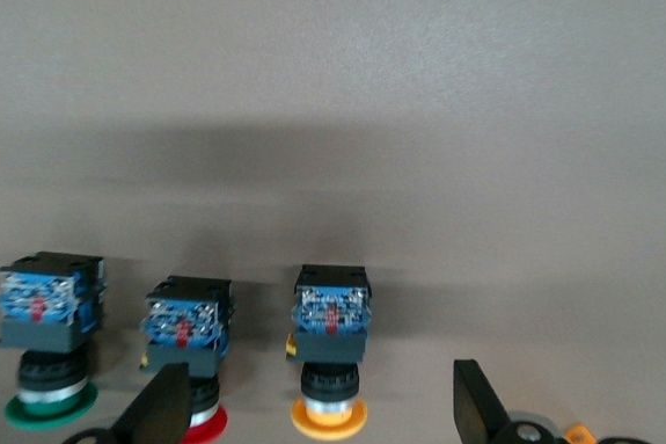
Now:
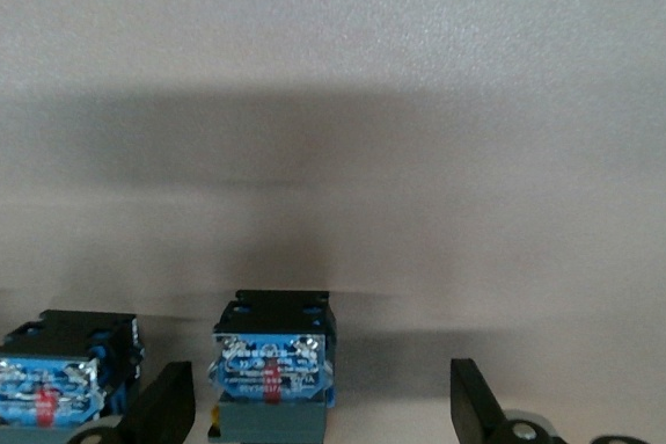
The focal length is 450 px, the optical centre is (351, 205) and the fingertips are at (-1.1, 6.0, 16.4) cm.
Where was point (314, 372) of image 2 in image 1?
[360, 313]
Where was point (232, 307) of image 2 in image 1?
[303, 274]
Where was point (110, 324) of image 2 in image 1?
[218, 285]
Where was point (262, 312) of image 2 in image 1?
[323, 276]
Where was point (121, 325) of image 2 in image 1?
[224, 286]
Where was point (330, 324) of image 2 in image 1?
[369, 285]
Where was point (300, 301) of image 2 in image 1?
[347, 271]
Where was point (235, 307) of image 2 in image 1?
[305, 274]
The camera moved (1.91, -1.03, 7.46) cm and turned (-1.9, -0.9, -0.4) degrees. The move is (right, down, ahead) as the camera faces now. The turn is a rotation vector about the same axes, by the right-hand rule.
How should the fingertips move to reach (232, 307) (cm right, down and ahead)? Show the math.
Match in image 1: (303, 274)
Lens distortion: small
With the camera's turn undone = (303, 274) rotated by (1.9, 0.9, 0.4) degrees = (310, 258)
Shift in x = 310 - 232 = 78 px
Pixels from centre = 310 - 351 = -41 px
Depth = (focal length · move right - pixels from centre · move ahead) / shift = (450 · 1.91 - (-41) · 7.46) / 78 = (859.5 - (-305.86)) / 78 = 1165.36 / 78 = 14.9 cm
Right of the camera = (x - centre x) · depth / focal length = (232 - 351) · 14.9 / 450 = -3.9 cm
Down from the camera = (y - centre y) · depth / focal length = (307 - 205) · 14.9 / 450 = 3.4 cm
From the fingertips = (right, down, depth) - fingertips = (-3.9, 3.4, 14.9) - (-1.1, 6.0, 16.4) = (-2.8, -2.6, -1.5) cm
Between the fingers? no
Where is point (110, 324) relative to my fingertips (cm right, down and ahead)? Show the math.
Match in image 1: (218, 285)
Lens distortion: small
With the camera's turn undone = (218, 285) rotated by (1.9, 0.9, 0.4) degrees = (226, 268)
Shift in x = 226 - 110 = 116 px
Pixels from centre = 226 - 351 = -125 px
Depth = (focal length · move right - pixels from centre · move ahead) / shift = (450 · 1.91 - (-125) · 7.46) / 116 = (859.5 - (-932.5)) / 116 = 1792 / 116 = 15.4 cm
Right of the camera = (x - centre x) · depth / focal length = (110 - 351) · 15.4 / 450 = -8.2 cm
Down from the camera = (y - centre y) · depth / focal length = (324 - 205) · 15.4 / 450 = 4.1 cm
From the fingertips = (right, down, depth) - fingertips = (-8.2, 4.1, 15.4) - (-1.1, 6.0, 16.4) = (-7.1, -1.9, -1.0) cm
Between the fingers? no
